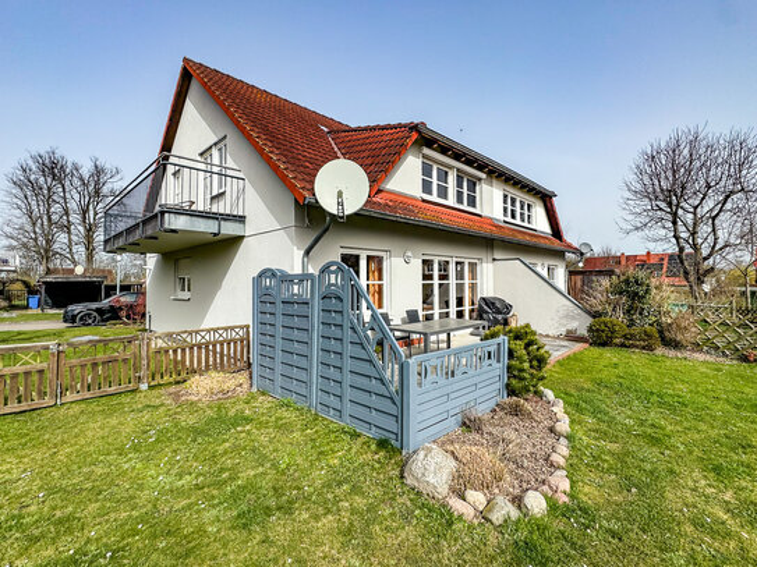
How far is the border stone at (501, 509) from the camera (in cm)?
280.7
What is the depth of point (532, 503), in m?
2.869
